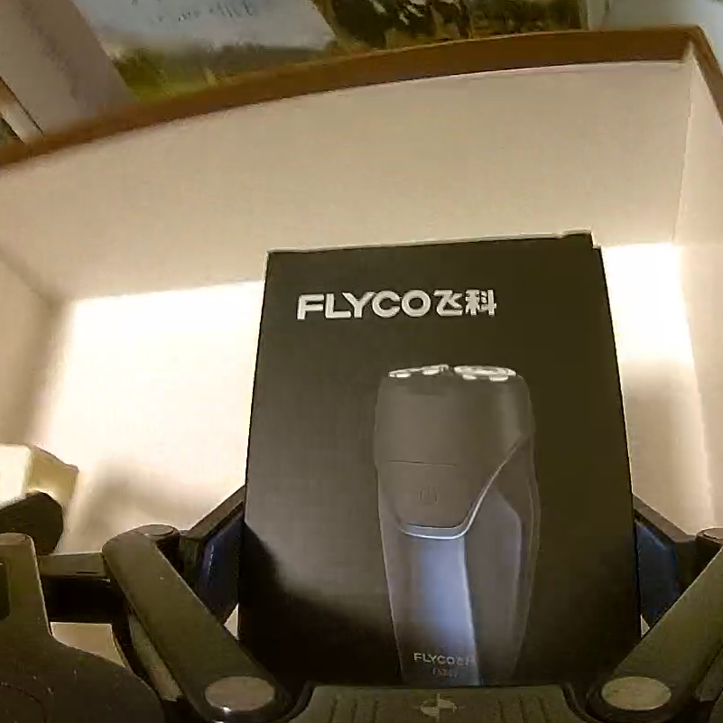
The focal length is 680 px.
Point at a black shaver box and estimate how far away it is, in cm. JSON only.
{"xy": [440, 522], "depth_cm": 11.5}
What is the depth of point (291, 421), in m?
0.13
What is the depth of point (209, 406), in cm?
28.9
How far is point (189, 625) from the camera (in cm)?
6.9
